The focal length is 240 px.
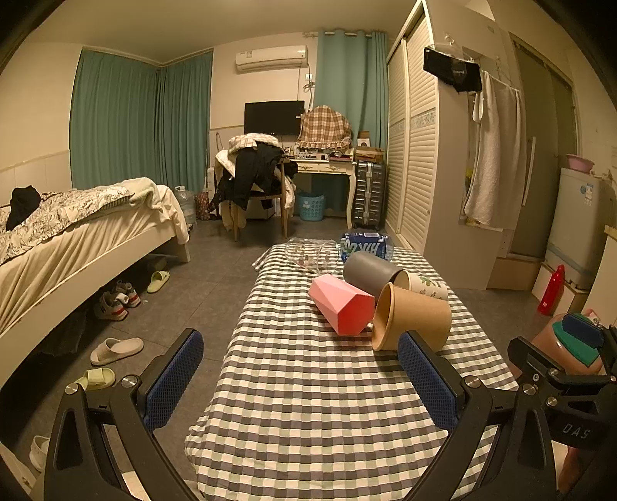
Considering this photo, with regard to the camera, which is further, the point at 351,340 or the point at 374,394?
the point at 351,340

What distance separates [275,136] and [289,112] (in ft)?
1.123

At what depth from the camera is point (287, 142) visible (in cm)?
257.6

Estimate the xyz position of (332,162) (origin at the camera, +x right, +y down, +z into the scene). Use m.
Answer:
(0.340, -1.035, 2.262)

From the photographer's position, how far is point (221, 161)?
5.620ft

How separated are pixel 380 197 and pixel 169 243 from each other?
2.030 metres

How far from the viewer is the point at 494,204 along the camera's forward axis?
1.039 m

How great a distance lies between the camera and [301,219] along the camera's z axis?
108.13 inches

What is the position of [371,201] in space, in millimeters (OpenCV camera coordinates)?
(745, -649, 2346)

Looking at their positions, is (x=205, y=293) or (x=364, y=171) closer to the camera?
(x=205, y=293)

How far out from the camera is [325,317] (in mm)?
332

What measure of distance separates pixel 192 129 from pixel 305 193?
1926mm

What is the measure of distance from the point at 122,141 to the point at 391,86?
3.354 metres

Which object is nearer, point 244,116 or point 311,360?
point 311,360

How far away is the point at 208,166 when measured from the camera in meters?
2.949

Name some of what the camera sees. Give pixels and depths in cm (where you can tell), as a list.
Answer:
- brown paper cup (415, 317): 24.9 cm
- grey cup (368, 271): 37.9 cm
- white leaf-print cup (426, 285): 32.9 cm
- pink faceted cup (341, 304): 29.8 cm
- bed (77, 239)
- checked tablecloth (316, 404): 22.0 cm

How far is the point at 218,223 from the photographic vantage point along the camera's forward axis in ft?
8.544

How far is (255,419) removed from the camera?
20.1 cm
